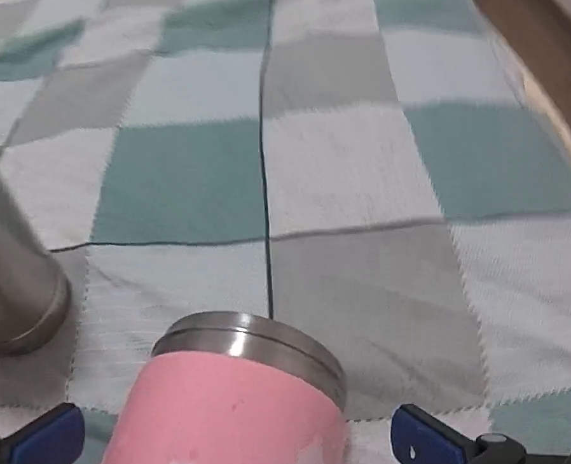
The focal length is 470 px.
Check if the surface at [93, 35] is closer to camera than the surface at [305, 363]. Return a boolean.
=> False
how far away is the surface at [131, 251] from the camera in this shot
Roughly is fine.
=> 10 inches, roughly.
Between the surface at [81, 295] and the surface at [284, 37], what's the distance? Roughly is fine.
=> It comes to 11 inches.
